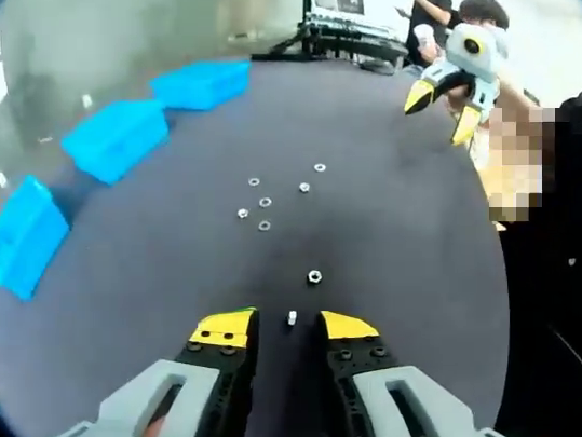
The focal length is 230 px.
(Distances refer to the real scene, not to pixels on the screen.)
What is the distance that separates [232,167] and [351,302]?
0.165 metres

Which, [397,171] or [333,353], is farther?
[397,171]

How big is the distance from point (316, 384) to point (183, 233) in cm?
14.3

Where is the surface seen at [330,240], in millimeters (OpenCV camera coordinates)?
(29, 16, 165)

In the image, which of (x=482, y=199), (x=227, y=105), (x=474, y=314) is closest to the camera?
(x=474, y=314)

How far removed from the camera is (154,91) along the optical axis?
1.070ft

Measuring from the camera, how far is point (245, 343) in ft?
0.257

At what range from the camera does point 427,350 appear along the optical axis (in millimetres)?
109

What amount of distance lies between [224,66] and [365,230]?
39.9 centimetres

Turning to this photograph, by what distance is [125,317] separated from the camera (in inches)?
4.63

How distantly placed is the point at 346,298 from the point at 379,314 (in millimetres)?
25

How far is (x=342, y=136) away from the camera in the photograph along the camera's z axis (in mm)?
262

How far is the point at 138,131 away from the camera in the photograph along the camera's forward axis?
8.53 inches

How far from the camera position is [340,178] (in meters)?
0.210

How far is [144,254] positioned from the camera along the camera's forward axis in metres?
0.152

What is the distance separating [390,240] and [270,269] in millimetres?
93

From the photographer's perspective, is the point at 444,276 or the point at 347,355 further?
the point at 444,276

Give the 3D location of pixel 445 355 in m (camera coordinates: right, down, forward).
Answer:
(0.101, 0.090, 0.104)

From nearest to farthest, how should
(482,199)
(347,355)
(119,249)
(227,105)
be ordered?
(347,355) → (119,249) → (482,199) → (227,105)

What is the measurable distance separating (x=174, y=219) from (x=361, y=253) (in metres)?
0.151

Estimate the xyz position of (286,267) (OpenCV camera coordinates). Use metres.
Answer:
(-0.003, 0.032, 0.150)

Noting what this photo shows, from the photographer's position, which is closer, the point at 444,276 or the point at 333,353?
the point at 333,353

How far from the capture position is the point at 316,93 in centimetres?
36.4
